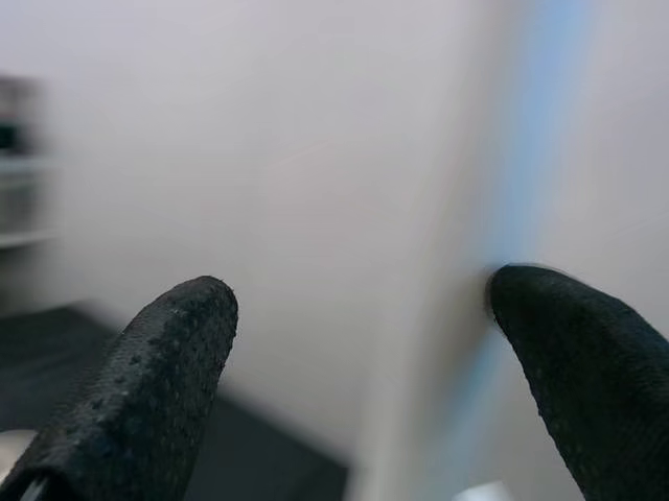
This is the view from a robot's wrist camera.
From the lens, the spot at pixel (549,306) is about 8.2 cm away.
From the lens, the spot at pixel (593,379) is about 6.9 cm away.
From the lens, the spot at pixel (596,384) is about 6.8 cm away.
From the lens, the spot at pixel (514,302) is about 9.0 cm away.
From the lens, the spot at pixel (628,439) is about 6.2 cm away.
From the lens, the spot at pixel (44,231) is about 78.2 cm away.
